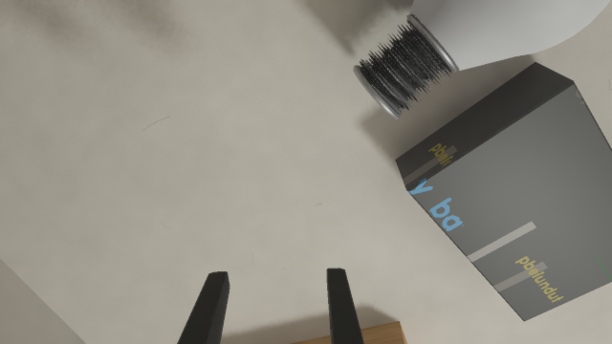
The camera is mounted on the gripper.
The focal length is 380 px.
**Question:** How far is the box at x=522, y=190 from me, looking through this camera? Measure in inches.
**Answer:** 6.1

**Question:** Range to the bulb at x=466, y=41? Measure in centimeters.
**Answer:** 11.4

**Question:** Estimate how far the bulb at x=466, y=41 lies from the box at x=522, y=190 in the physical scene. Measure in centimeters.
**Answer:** 7.4

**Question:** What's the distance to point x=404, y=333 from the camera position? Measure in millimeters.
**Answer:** 243

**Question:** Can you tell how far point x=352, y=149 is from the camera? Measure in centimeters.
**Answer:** 17.9

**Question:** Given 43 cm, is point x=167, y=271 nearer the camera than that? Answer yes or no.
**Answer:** yes

